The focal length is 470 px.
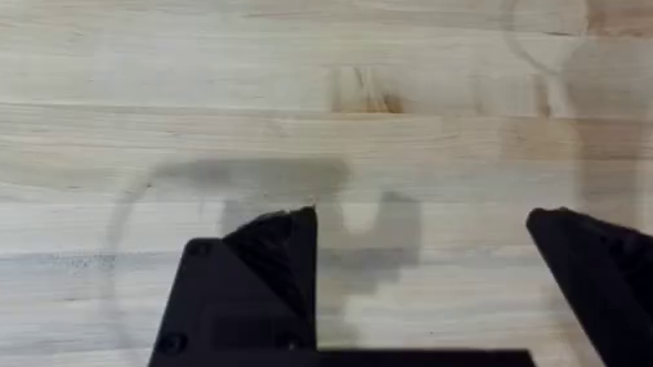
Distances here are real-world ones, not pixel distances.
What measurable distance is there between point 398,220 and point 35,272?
348 millimetres

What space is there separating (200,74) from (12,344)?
303 mm

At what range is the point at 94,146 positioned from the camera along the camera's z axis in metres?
0.435

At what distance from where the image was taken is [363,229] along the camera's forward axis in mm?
474

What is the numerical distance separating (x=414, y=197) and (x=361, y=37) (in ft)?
0.561

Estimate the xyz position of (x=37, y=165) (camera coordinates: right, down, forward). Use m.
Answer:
(-0.266, -0.017, 0.427)

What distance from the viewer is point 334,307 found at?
18.43 inches

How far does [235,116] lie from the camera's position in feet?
1.494

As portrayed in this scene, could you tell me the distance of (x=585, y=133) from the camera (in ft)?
1.686

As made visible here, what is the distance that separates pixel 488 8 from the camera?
19.64 inches

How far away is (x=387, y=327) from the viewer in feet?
1.562

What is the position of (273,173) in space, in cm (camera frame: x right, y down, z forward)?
(-5.2, -1.0, 46.0)

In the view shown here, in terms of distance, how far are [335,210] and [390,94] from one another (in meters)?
0.131

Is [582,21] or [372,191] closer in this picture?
[372,191]

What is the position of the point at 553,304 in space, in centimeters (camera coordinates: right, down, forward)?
(24.2, 12.9, 50.5)

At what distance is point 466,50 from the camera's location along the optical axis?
19.46 inches

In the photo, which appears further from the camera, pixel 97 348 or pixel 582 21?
pixel 582 21

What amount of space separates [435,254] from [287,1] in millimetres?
296

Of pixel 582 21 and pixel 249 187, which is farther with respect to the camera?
pixel 582 21

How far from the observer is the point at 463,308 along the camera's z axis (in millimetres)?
489

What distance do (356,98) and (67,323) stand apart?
348 mm
